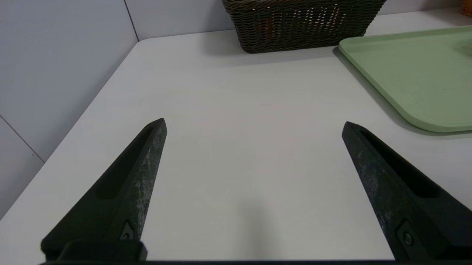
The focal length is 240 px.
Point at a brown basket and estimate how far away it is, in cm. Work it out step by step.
Position in the image: (279, 25)
Endpoints: (235, 26), (367, 26)
Size in pixels = 367 - 235 = 132 px
Real size ~ 24.0 cm
Distance from the camera = focal length * real size / size in pixels = 240 * 24.0 / 132 = 43.6 cm
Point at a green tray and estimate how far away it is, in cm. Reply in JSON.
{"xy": [415, 63], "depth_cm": 36.5}
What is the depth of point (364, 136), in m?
0.106
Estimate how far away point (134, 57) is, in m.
0.511
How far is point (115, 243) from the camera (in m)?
0.060
